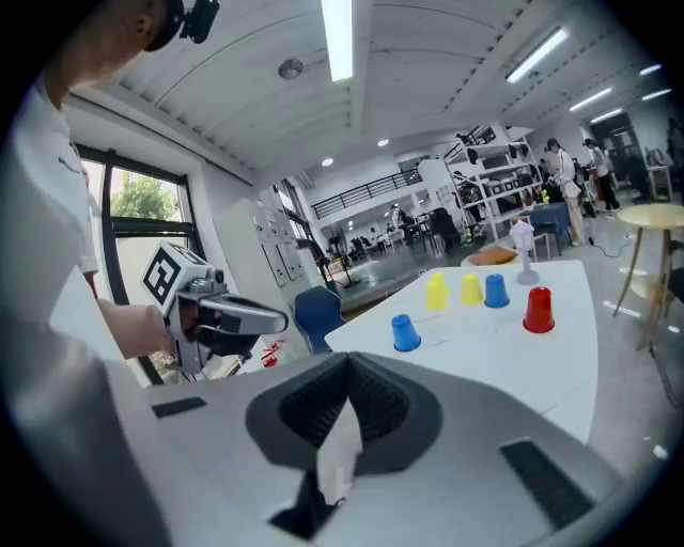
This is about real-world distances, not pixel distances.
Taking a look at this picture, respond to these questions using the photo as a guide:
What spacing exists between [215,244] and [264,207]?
25.95 inches

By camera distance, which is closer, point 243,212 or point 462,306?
point 462,306

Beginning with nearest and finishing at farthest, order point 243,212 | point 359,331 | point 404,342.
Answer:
point 404,342, point 359,331, point 243,212

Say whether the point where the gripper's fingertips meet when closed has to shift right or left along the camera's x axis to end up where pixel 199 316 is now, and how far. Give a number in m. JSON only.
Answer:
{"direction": "left", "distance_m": 0.169}

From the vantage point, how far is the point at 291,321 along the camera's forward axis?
1.405m

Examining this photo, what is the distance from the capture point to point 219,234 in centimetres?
131.5

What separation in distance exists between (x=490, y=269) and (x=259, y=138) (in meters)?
2.731

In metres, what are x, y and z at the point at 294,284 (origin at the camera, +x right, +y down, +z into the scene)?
(-0.585, 0.145, 1.732)

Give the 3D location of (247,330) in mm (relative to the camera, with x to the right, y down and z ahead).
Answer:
(-120, 71, 169)

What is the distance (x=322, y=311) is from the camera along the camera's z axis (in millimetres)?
1474

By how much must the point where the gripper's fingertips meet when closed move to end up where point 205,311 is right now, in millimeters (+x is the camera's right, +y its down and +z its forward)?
(-159, -6, 44)

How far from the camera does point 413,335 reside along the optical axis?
14.21 inches

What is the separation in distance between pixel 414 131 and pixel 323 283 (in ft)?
10.396

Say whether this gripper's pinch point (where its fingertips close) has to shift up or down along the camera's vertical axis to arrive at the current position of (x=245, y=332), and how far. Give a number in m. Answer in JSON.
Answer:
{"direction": "down", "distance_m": 0.020}

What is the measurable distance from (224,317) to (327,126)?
2.858 m

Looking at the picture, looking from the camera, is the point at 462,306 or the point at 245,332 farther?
the point at 462,306

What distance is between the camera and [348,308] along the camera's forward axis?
238.9cm

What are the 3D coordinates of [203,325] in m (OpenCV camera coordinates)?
(-0.174, 0.065, 0.152)

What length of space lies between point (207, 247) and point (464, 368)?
2.016 meters

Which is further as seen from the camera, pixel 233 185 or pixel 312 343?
pixel 233 185

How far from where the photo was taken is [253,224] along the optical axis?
51.62 inches

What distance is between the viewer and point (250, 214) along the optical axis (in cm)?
130.7

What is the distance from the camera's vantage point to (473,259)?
183.3 centimetres

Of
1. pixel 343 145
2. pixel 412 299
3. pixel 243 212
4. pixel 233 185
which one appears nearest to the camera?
pixel 412 299

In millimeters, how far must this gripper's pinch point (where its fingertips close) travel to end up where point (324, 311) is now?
1425

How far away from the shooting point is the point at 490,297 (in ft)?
1.158

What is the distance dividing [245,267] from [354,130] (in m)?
2.630
